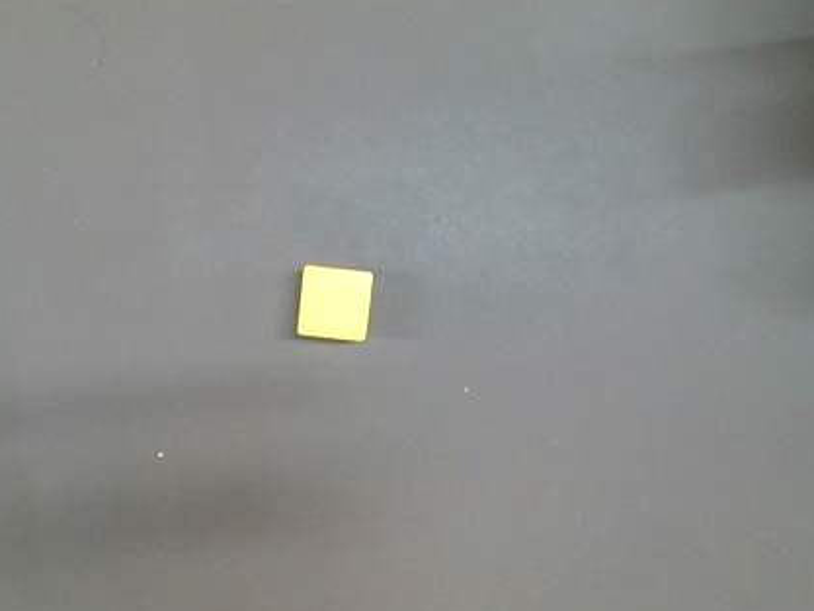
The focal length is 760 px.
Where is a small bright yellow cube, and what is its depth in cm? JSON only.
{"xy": [334, 307], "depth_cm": 54.3}
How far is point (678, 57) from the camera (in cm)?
55.0
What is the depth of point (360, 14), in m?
0.550
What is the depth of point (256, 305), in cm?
58.3
